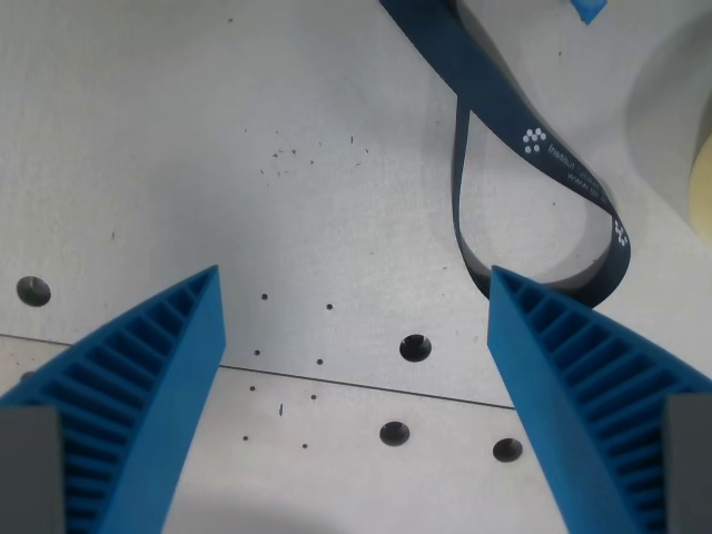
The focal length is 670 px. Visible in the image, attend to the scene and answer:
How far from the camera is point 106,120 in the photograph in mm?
329

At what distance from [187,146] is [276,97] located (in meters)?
0.051

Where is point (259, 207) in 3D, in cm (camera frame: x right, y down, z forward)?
(-5.2, -3.4, 34.8)

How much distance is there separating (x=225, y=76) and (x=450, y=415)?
231 millimetres

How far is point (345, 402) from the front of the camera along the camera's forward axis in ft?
1.316

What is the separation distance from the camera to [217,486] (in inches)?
16.87

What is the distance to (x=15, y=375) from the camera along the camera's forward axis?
393 millimetres

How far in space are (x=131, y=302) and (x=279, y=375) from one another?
0.304 feet

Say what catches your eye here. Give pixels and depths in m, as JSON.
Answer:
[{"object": "pale drilled table", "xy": [223, 134], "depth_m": 0.332}]

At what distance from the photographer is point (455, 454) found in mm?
419

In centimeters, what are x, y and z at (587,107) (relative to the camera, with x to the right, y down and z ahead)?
(11.0, -8.0, 32.7)

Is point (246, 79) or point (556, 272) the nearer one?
point (246, 79)

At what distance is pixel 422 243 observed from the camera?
0.357 meters

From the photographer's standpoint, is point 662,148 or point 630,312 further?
point 630,312

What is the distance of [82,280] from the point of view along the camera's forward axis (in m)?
0.366

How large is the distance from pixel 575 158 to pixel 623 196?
34mm

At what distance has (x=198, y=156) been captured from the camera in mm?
336

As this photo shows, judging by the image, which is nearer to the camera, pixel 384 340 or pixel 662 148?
pixel 662 148
